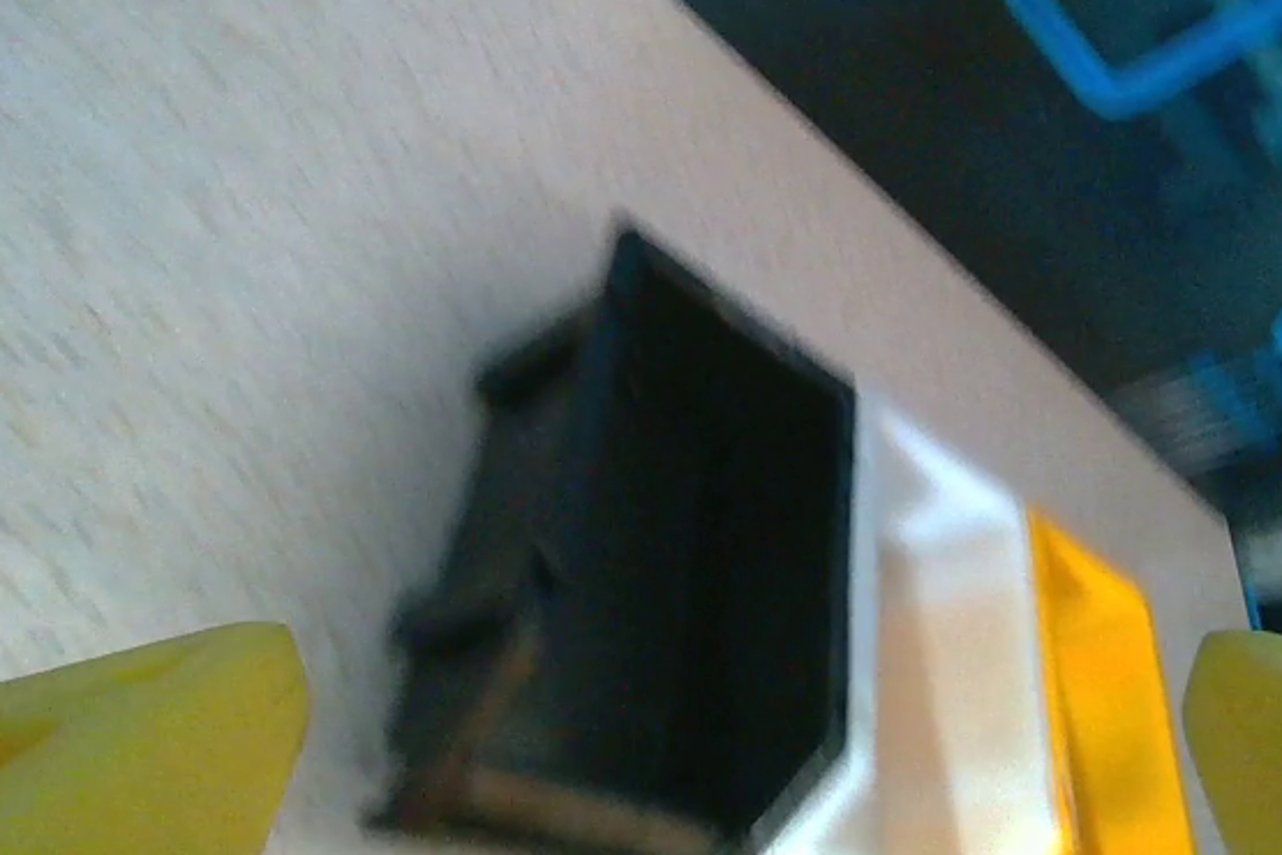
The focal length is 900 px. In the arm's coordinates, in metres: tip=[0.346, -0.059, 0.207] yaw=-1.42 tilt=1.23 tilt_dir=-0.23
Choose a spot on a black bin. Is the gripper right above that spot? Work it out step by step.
Black bin: pixel (684, 574)
Where the gripper would land: (146, 816)
Offset right in the image ≈ 0.160 m
Offset up in the image ≈ 0.099 m
Image right, in the arm's axes = (cos(yaw), sin(yaw)) = (cos(-1.42), sin(-1.42)) = (0.150, -0.989)
Image up, in the arm's axes = (-sin(yaw), cos(yaw)) = (0.989, 0.150)
Move = offset right * image right + offset up * image up = 0.160 * (0.150, -0.989) + 0.099 * (0.989, 0.150) = (0.122, -0.143) m
Target = tip + move = (0.346, -0.059) + (0.122, -0.143) = (0.468, -0.202) m
Distance to move = sqrt(0.122^2 + (-0.143)^2) = 0.188 m
Lined up (within 0.02 m)? 0.188 >= 0.02, so no
